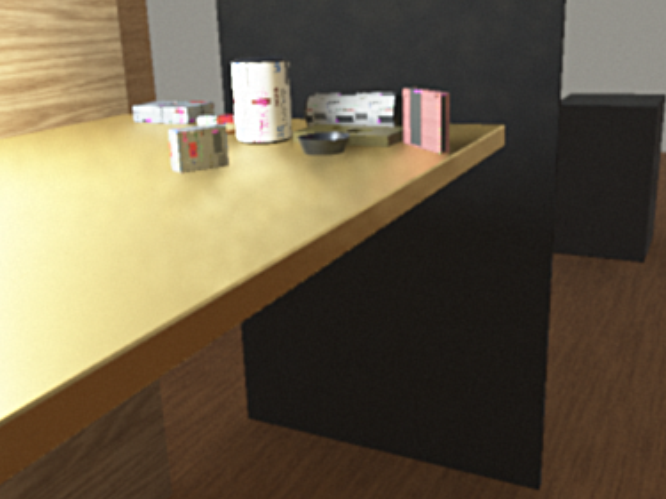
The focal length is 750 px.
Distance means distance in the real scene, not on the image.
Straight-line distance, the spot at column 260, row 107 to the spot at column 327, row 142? 14 centimeters.
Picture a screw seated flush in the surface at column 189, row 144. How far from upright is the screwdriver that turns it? 90°.
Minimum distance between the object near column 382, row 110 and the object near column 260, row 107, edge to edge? 4 centimeters.
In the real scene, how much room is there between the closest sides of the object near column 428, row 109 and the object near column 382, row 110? 8 centimeters.
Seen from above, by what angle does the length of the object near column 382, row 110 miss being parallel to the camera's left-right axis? 18°.
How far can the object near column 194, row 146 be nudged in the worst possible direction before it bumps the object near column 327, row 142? 9 centimeters.
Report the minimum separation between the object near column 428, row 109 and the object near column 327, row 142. 7 centimeters.
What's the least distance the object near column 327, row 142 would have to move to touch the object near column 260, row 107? 6 centimeters.
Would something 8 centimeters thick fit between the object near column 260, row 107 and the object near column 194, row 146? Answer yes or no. Yes.
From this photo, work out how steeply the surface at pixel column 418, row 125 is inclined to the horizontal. 90°.
